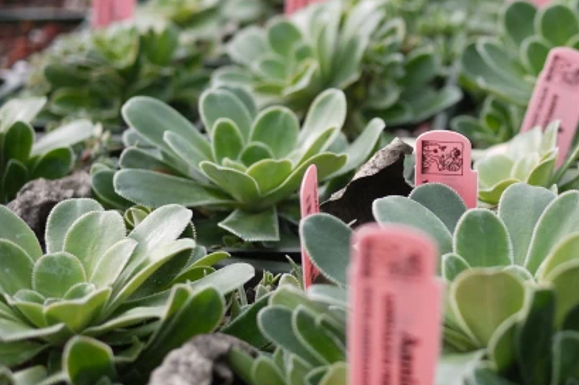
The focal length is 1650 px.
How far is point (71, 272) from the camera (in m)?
0.530
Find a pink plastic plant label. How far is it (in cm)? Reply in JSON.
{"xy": [392, 334], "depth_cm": 45.8}
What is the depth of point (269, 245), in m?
0.597
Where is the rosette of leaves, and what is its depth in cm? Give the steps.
Location: (234, 157)
Opposite edges: (101, 177), (373, 149)
Apparent size = √((373 - 101)² + (177 - 149)²) = 273 px
Actual size ≈ 10.2 cm
Distance from the camera = focal length · actual size / apparent size = 1650 · 10.2 / 273 = 61.6 cm
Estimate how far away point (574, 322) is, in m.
0.488
